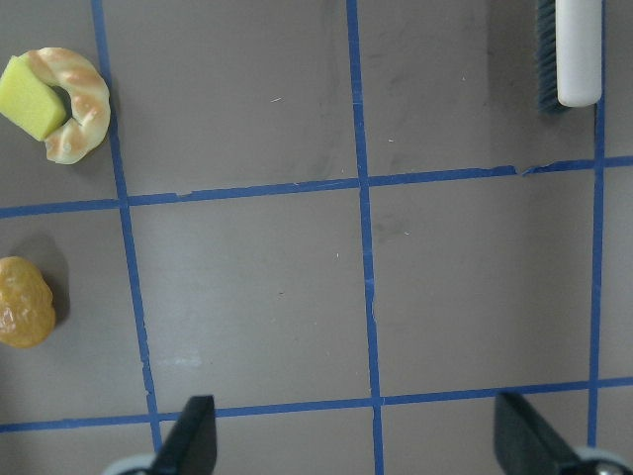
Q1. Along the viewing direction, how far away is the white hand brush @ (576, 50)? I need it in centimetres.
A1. about 38.1 cm

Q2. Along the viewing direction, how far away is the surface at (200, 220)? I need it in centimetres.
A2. about 46.8 cm

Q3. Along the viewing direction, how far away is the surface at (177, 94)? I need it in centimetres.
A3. about 44.9 cm

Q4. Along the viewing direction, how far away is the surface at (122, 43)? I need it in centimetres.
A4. about 44.4 cm

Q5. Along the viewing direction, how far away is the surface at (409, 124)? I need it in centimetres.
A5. about 45.1 cm

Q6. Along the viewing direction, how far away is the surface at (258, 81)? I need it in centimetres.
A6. about 44.5 cm

